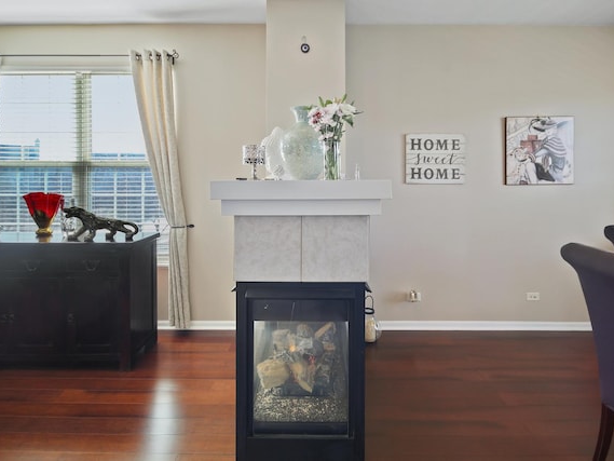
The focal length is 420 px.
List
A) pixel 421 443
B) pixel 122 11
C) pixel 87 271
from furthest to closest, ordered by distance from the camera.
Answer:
pixel 122 11 → pixel 87 271 → pixel 421 443

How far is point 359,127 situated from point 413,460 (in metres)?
2.76

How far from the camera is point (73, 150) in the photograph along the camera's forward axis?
385cm

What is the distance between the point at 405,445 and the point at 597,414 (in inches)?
45.7

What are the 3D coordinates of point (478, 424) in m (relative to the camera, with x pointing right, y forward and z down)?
(0.91, 2.20, 1.03)

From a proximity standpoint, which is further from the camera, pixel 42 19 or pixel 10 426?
pixel 42 19

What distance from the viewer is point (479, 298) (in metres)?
3.87

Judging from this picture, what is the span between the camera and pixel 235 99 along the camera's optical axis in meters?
3.80

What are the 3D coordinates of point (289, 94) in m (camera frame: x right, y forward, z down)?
(-0.14, 3.32, -1.08)

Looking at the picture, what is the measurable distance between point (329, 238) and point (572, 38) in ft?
12.0

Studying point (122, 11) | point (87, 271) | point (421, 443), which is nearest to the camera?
point (421, 443)

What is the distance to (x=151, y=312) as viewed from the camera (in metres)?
3.42

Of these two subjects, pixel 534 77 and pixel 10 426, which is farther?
pixel 534 77

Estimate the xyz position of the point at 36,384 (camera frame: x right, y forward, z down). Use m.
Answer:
(-1.75, 2.70, 1.00)

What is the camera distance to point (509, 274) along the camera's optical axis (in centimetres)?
386

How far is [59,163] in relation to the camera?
384 cm

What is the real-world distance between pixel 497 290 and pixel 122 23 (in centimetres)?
421

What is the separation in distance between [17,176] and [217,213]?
6.17 feet

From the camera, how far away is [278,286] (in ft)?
5.14

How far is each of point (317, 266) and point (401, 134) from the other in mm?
2600

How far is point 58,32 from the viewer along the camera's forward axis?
3794 mm

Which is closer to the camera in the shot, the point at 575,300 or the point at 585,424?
the point at 585,424

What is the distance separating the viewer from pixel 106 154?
3852 millimetres
